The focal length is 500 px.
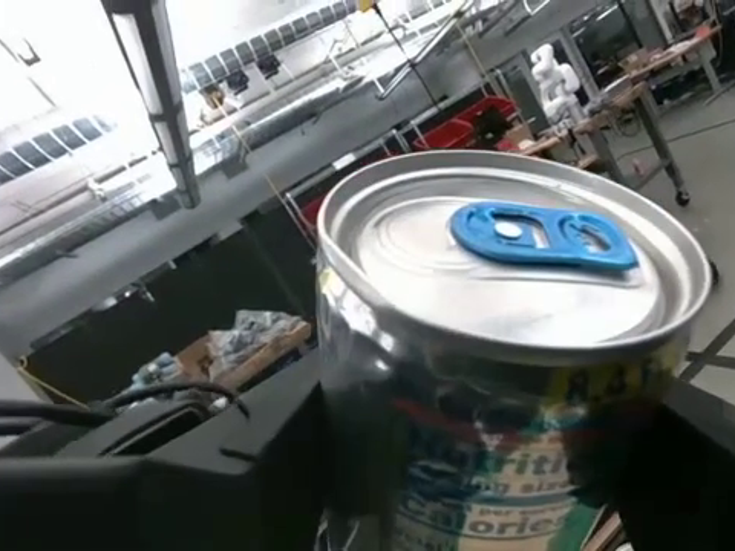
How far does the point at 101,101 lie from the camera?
3.38 metres

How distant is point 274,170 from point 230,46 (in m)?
1.27

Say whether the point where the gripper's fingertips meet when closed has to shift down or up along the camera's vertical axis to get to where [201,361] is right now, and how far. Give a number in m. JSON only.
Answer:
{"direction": "down", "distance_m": 0.448}

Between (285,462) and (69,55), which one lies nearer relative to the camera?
(285,462)

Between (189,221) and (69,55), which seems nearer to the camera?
(69,55)

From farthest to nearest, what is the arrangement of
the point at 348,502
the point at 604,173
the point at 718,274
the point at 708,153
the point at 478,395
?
1. the point at 708,153
2. the point at 604,173
3. the point at 718,274
4. the point at 348,502
5. the point at 478,395

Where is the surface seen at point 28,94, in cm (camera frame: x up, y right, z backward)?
(106.2, -197.6, -305.7)

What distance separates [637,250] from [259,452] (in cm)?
6.5

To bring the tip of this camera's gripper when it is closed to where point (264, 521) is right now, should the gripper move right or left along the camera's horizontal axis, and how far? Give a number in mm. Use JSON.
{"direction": "left", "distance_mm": 34}

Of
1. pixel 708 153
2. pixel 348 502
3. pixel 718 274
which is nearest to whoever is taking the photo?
pixel 348 502

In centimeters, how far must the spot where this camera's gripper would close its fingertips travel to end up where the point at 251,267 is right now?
459.2

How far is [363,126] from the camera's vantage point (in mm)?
5070

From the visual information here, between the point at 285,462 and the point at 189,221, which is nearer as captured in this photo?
the point at 285,462

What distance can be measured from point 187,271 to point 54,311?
116.2 cm

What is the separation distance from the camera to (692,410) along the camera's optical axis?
0.07 meters

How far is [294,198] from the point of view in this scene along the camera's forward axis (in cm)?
479.6

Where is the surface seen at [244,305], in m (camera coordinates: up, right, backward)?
(-0.266, -1.081, -4.496)

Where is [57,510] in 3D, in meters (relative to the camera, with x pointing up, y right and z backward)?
(-0.017, -0.022, -0.037)

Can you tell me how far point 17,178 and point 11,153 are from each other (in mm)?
224

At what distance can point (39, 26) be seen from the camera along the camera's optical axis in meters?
2.76

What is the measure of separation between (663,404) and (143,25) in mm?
2164

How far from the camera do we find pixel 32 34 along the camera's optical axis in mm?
2771

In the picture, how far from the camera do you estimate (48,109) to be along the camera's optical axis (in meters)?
3.21

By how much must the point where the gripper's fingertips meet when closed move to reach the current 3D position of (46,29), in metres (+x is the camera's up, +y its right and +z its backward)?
(1.338, -1.733, -2.688)

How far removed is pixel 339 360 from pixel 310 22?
454.7 centimetres

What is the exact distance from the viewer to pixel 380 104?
5.12 m

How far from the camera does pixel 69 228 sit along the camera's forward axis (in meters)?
4.12
